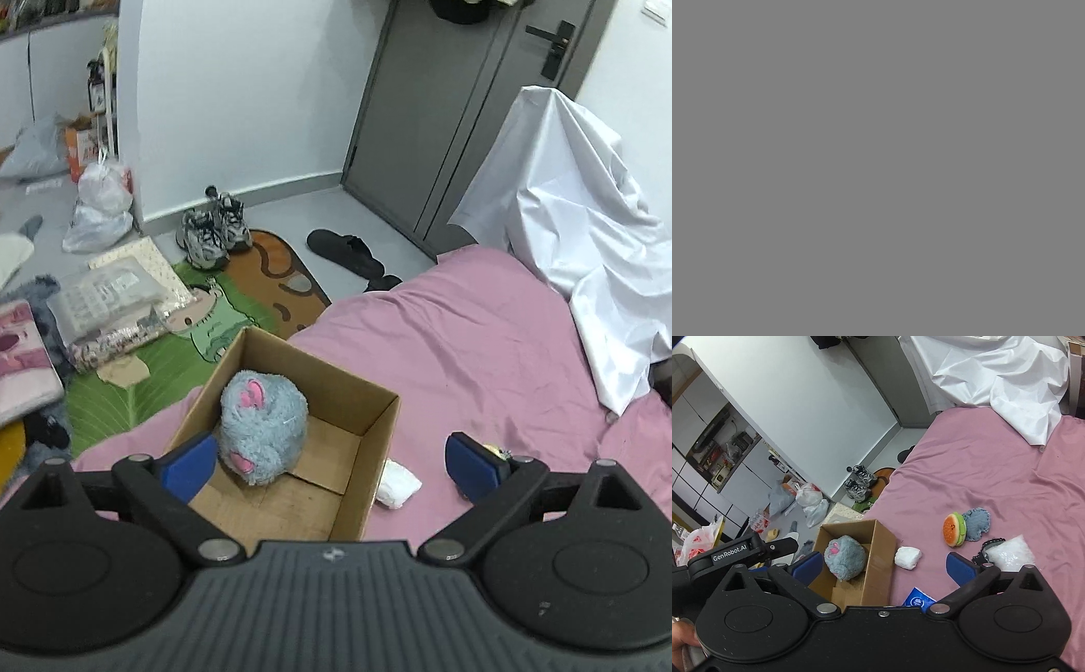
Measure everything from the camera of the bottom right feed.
**how far the bedsheet at (995,480) from the blue packet at (918,599)
(Unit: centimetres)**
27.6

**Which is closest to the camera between the blue packet at (918,599) and the cardboard box at (878,539)?**
blue packet

**Along the viewing direction, how far away is the bedsheet at (995,480)? (Unit: centimetres)**
35.0

**Say which is nearer to the lens: the spot at pixel (746,508) or the burger toy at (953,529).**
burger toy at (953,529)

**Estimate the real-world distance between the burger toy at (953,529) and the spot at pixel (746,508). (Unit: centimetres)**
246.0

**Checking: how far is the cardboard box at (878,539) from the spot at pixel (991,520)? (Unit: centimetres)**
20.6

**I want to know how far the spot at pixel (885,379) is from the spot at pixel (896,447). (Unit: centimetres)**
56.2

